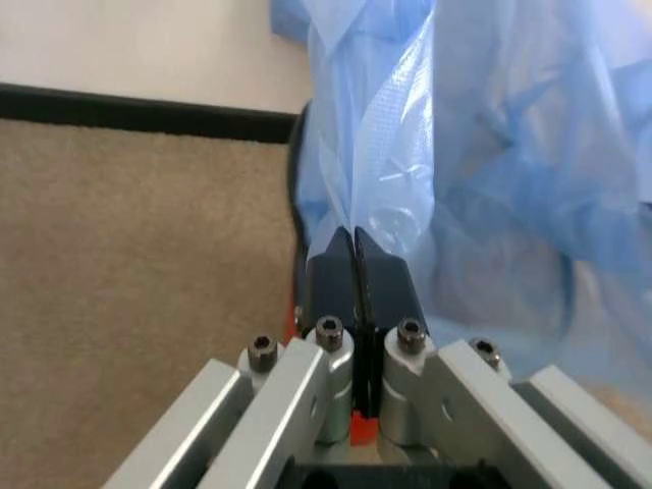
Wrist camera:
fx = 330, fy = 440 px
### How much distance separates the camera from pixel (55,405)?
0.374 m

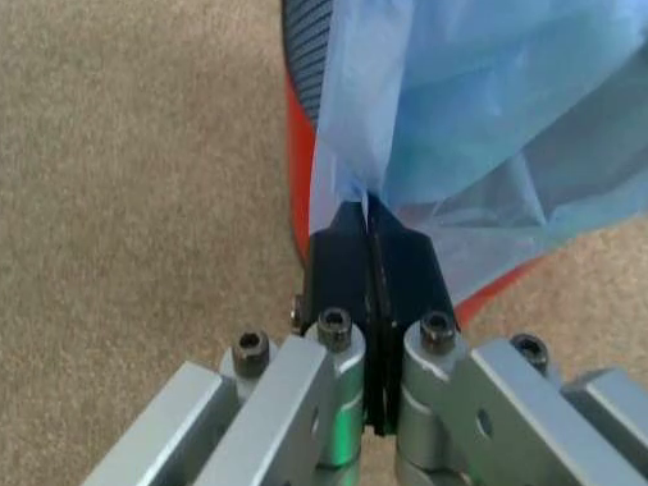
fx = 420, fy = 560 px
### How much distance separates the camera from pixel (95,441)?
0.282 m

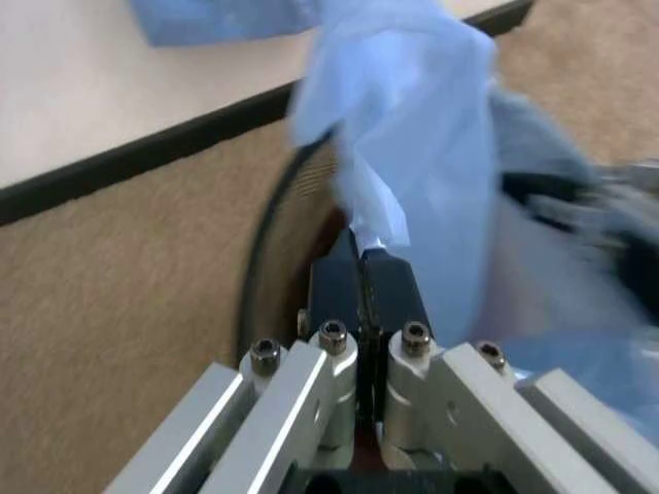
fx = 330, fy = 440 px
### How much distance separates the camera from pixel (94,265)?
0.459 m

